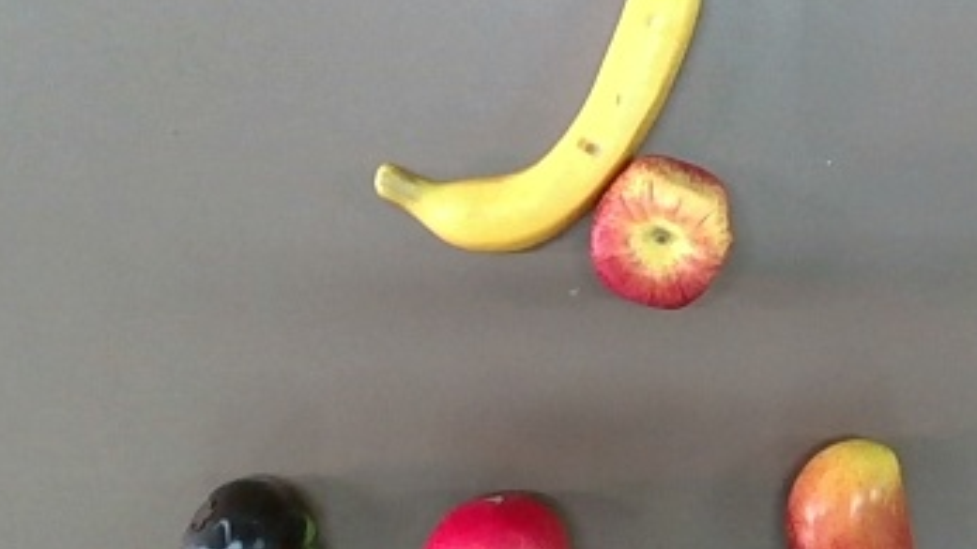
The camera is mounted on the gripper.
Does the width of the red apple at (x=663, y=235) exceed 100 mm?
No.

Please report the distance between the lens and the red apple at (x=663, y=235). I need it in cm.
49.8 cm.

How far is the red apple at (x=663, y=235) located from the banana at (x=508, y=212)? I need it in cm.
8.0 cm.

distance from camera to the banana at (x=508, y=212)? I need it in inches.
20.7 in.

